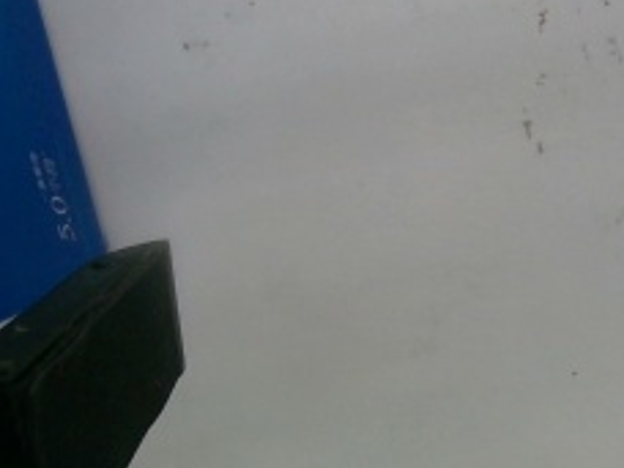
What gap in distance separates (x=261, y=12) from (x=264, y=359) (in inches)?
5.73

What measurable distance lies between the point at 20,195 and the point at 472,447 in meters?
0.204

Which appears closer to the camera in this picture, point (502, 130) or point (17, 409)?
point (17, 409)

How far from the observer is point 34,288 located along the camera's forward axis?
205mm

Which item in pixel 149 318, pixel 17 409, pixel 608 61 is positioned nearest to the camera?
pixel 17 409

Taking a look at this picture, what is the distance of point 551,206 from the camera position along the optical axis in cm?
24.2

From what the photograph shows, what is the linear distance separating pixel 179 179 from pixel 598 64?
0.181 meters

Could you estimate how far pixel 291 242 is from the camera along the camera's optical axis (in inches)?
10.00

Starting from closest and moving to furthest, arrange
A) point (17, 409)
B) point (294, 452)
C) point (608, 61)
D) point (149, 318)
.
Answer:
1. point (17, 409)
2. point (149, 318)
3. point (608, 61)
4. point (294, 452)

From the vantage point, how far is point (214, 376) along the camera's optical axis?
26.4 cm

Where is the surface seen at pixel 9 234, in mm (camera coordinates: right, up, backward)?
(-94, 0, -199)

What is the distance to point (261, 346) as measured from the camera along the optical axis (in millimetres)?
261

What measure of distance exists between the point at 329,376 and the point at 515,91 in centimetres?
14.4

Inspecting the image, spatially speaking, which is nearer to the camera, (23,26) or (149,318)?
(149,318)

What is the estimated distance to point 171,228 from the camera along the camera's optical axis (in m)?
0.258

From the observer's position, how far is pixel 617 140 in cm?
23.6

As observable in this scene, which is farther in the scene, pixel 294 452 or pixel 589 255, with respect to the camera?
pixel 294 452

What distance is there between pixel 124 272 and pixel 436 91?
18.3 centimetres

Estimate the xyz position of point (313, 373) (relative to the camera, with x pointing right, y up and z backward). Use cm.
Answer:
(0.1, -6.0, -26.0)

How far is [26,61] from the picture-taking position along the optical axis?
23.1 cm

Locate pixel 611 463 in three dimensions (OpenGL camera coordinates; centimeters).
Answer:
(13.4, -10.3, -25.2)

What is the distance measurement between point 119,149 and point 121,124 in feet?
0.034

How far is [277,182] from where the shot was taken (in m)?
0.252
